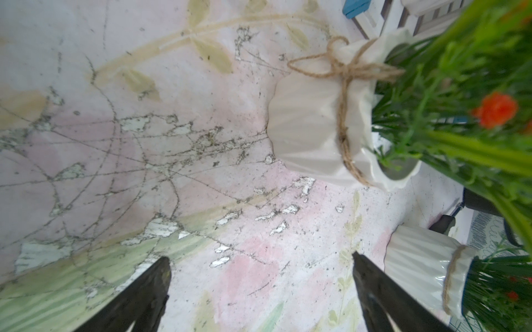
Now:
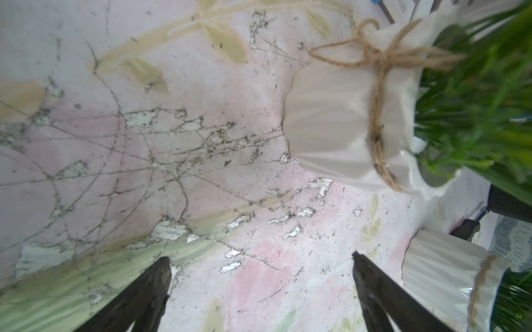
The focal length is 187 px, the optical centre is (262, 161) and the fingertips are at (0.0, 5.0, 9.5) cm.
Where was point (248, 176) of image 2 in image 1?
[236, 175]
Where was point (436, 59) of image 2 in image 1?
[384, 73]
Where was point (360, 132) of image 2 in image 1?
[330, 133]
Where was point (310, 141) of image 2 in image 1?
[292, 143]
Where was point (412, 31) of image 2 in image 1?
[369, 48]
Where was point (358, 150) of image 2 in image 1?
[329, 149]
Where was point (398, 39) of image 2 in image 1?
[358, 55]
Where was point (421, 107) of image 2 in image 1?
[378, 112]
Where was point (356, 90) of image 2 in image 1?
[326, 98]
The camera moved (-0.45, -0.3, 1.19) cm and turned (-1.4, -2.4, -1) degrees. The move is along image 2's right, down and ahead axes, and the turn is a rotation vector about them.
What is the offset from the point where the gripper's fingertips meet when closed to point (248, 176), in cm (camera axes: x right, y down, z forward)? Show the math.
In image 1: (236, 175)
Lens distortion: small
Corrected for the turn = (236, 175) rotated by (1.4, 2.4, 1) degrees = (244, 170)
Shift in y = 170 − 176 = -6 px, too small to triangulate
Estimated depth ≈ 13.2 cm
Right of the camera ≈ -1.0 cm
Down from the camera ≈ 0.9 cm
Offset = (right, down, depth) − fingertips = (-1.0, 0.9, 13.2) − (0.0, 5.0, 9.5) = (-1.0, -4.1, 3.7) cm
If I closed now, would that point be between the fingertips? no
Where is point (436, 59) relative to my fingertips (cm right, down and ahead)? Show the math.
In image 1: (384, 73)
Lens distortion: small
Corrected for the turn = (384, 73) rotated by (1.4, 2.4, 1) degrees = (399, 67)
Shift in x = 399 − 436 = -37 px
Pixels from centre = 399 − 262 = 137 px
Depth = (focal length × move right − pixels from centre × move ahead) ÷ shift = (187 × (-0.45) − 137 × 1.19) ÷ (-37) = (-84.15 − 163.03) ÷ (-37) = -247.18 ÷ (-37) = 6.7 cm
Right of the camera ≈ 6.2 cm
Down from the camera ≈ -3.4 cm
Offset = (right, down, depth) − fingertips = (6.2, -3.4, 6.7) − (0.0, 5.0, 9.5) = (6.2, -8.4, -2.8) cm
If I closed now, would that point be between the fingertips? no
